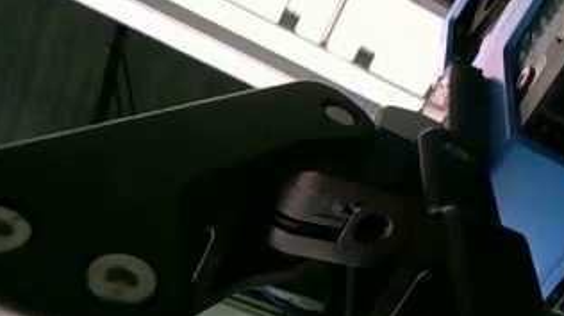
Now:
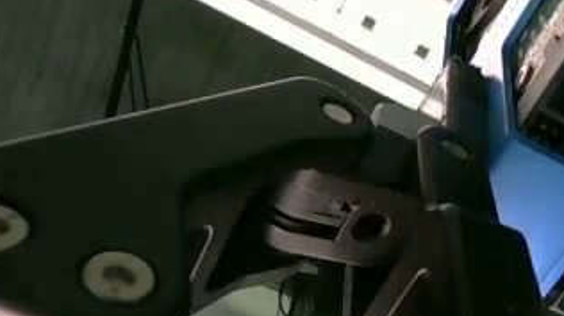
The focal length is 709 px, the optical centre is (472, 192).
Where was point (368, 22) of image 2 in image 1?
[363, 56]
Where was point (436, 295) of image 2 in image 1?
on the gripper
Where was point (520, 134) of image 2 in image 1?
moved
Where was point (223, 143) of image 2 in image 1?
on the gripper
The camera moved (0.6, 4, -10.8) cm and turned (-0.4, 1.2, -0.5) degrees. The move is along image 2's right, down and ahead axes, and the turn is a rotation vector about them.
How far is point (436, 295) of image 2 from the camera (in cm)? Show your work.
Same point in image 1: it moves with the camera, so can't triangulate
Estimated depth ≈ 8.8 cm
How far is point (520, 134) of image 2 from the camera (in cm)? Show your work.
Same point in image 1: it moved, so can't triangulate
Estimated depth ≈ 12.9 cm
